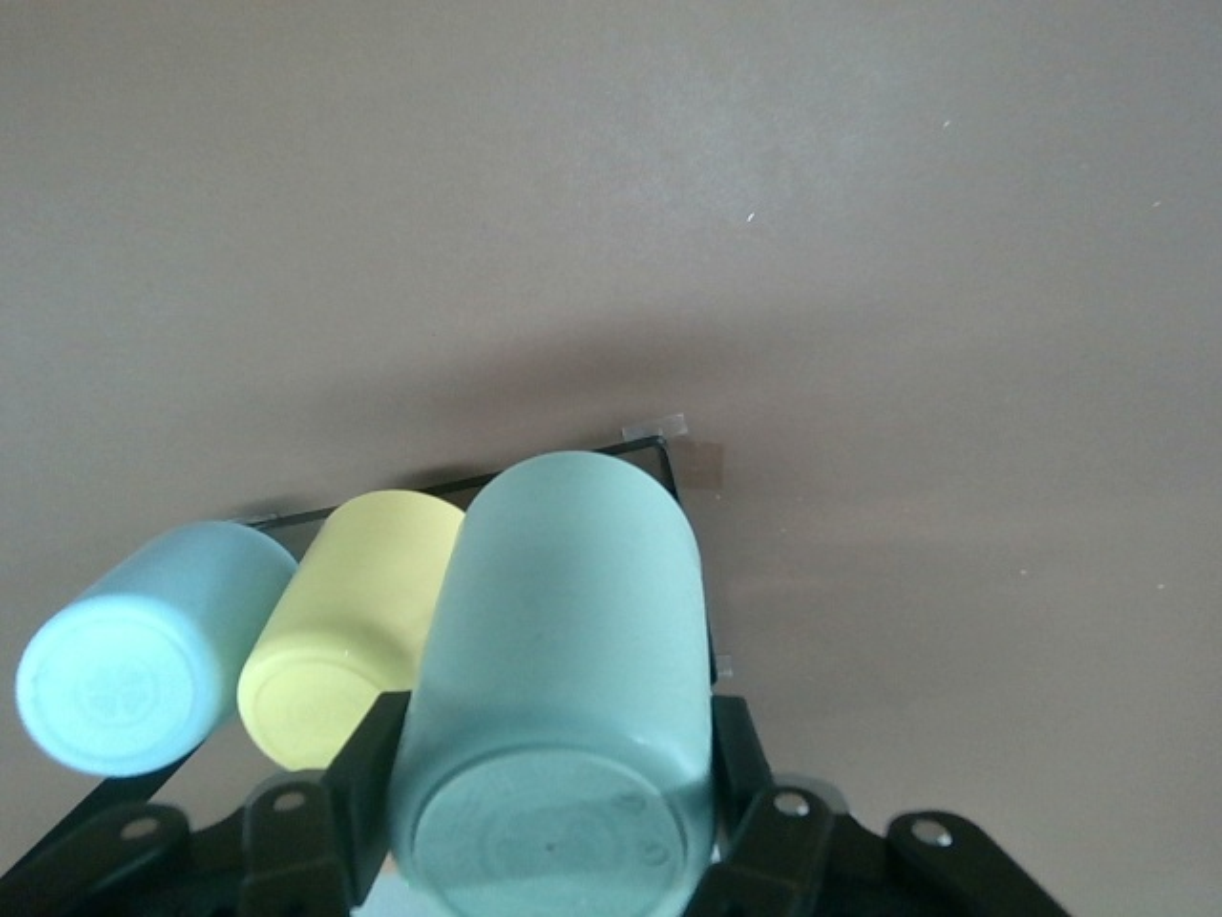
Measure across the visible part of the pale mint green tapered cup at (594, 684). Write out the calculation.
True span ≈ 5.8 cm
Endpoints: (419, 684), (707, 684)
Span in the image = 707 - 419 = 288 px
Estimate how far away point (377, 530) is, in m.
0.264
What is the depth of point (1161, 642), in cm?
37.3
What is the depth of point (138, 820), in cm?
10.6
